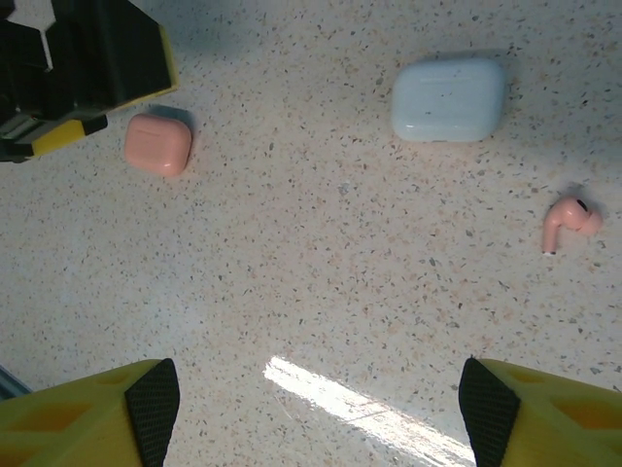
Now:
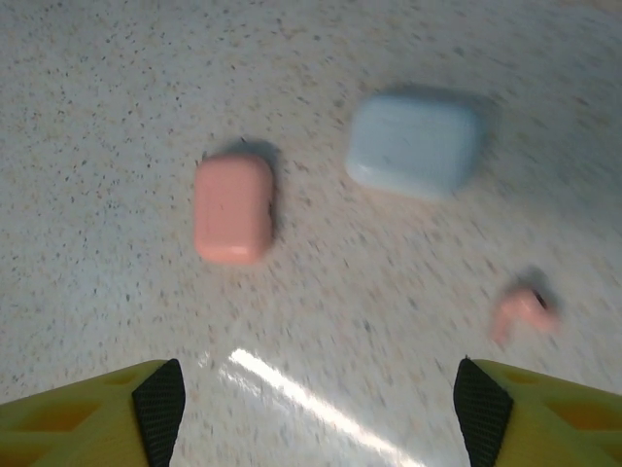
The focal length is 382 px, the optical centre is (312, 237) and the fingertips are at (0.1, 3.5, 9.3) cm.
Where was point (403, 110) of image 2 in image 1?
[436, 71]
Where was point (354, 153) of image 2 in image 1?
[399, 115]
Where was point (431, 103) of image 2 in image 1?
[458, 62]
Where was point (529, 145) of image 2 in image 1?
[549, 81]
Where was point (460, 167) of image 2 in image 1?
[492, 111]
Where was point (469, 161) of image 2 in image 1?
[500, 105]
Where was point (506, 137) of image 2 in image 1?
[529, 79]
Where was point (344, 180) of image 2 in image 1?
[393, 142]
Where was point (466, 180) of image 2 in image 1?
[499, 121]
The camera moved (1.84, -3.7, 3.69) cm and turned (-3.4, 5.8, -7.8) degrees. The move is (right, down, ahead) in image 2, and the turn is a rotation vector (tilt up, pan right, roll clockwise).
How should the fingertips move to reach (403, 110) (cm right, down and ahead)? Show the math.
In image 1: (436, 71)
Lens distortion: small
Corrected for the turn = (436, 71) rotated by (3.4, -5.8, 7.8) degrees = (420, 65)
Shift in y = 65 - 110 = -45 px
Pixels from centre = 65 - 237 = -172 px
Depth = (focal length * move down - pixels from centre * move ahead) / shift = (382 * (-3.7) - (-172) * 3.69) / (-45) = (-1413.4 - (-634.68)) / (-45) = -778.72 / (-45) = 17.3 cm
Right of the camera = (x - centre x) * depth / focal length = (403 - 312) * 17.3 / 382 = 4.1 cm
Down from the camera = (y - centre y) * depth / focal length = (110 - 237) * 17.3 / 382 = -5.8 cm
Offset = (right, down, depth) - fingertips = (4.1, -5.8, 17.3) - (0.1, 3.5, 9.3) = (4.0, -9.3, 8.0) cm
Between the fingers? no
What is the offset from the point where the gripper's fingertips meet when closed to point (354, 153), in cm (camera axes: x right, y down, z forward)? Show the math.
In image 1: (399, 115)
Lens distortion: small
Corrected for the turn = (399, 115) rotated by (3.4, -5.8, 7.8) degrees = (378, 103)
Shift in y = 103 - 153 = -50 px
Pixels from centre = 103 - 237 = -134 px
Depth = (focal length * move down - pixels from centre * move ahead) / shift = (382 * (-3.7) - (-134) * 3.69) / (-50) = (-1413.4 - (-494.46)) / (-50) = -918.94 / (-50) = 18.4 cm
Right of the camera = (x - centre x) * depth / focal length = (354 - 312) * 18.4 / 382 = 2.0 cm
Down from the camera = (y - centre y) * depth / focal length = (153 - 237) * 18.4 / 382 = -4.0 cm
Offset = (right, down, depth) - fingertips = (2.0, -4.0, 18.4) - (0.1, 3.5, 9.3) = (1.9, -7.5, 9.1) cm
Between the fingers? no
